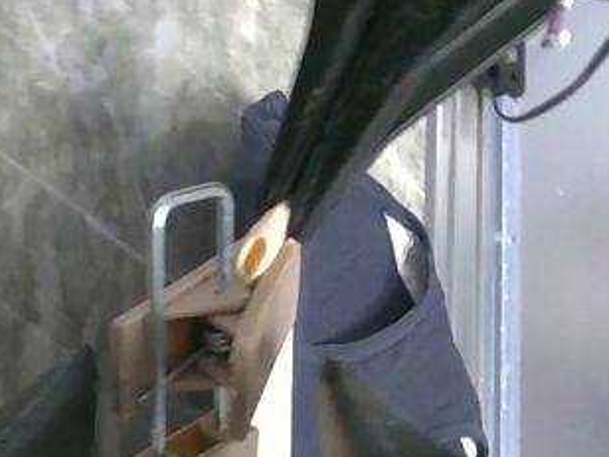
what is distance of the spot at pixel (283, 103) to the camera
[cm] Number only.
31.4
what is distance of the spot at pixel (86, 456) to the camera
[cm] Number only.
13.0
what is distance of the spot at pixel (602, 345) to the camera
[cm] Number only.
55.2
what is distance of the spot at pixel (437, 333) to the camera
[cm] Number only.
38.4
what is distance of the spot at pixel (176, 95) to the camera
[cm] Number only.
28.2
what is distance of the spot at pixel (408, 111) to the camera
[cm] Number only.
17.0
